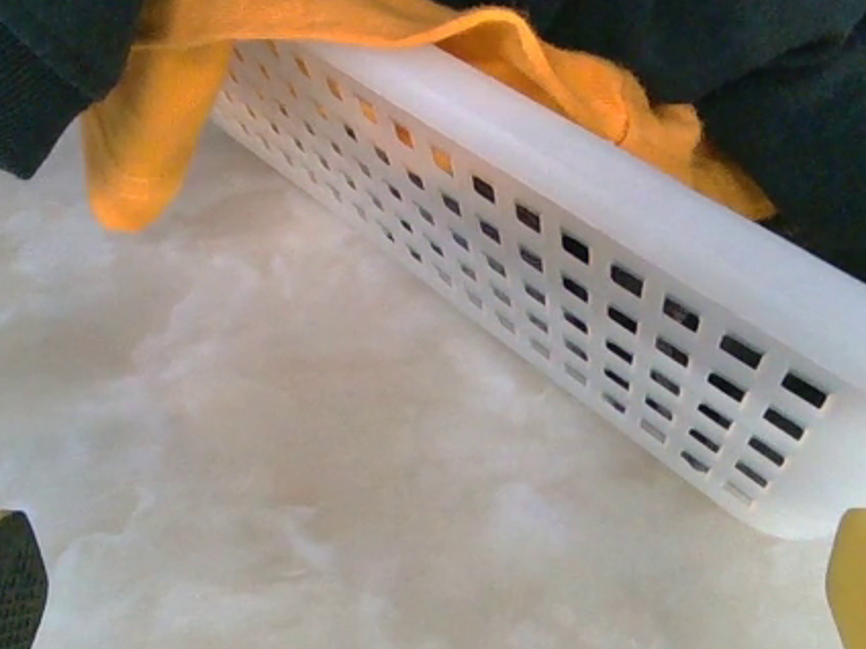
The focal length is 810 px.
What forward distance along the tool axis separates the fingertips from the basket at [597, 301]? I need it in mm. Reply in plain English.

Close to 59mm.

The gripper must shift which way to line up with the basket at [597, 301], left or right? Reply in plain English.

The basket at [597, 301]? right.

